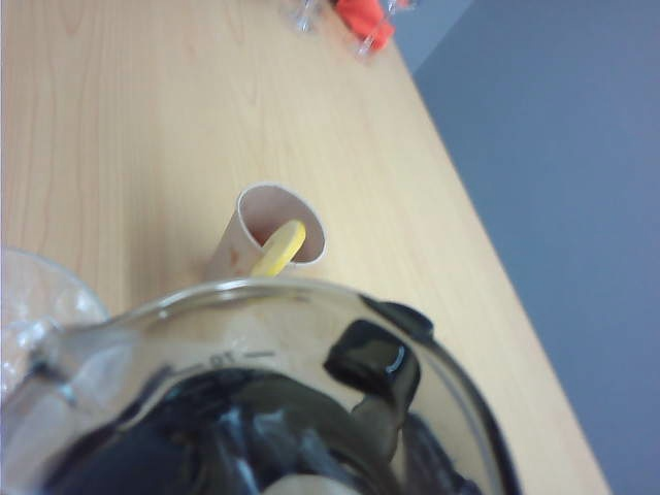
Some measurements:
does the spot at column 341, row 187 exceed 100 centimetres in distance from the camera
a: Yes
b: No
b: No

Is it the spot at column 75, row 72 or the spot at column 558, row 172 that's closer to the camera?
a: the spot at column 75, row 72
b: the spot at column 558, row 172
a: the spot at column 75, row 72

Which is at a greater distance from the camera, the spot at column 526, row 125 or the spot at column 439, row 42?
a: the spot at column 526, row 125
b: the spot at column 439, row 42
b: the spot at column 439, row 42

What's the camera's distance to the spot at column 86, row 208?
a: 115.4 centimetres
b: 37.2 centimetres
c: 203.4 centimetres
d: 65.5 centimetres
b: 37.2 centimetres

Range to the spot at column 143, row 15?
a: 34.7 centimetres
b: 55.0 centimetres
b: 55.0 centimetres

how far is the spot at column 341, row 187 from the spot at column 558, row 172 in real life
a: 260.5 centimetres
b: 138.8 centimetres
b: 138.8 centimetres

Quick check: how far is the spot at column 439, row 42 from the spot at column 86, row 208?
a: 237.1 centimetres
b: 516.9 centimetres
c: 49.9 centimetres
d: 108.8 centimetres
a: 237.1 centimetres

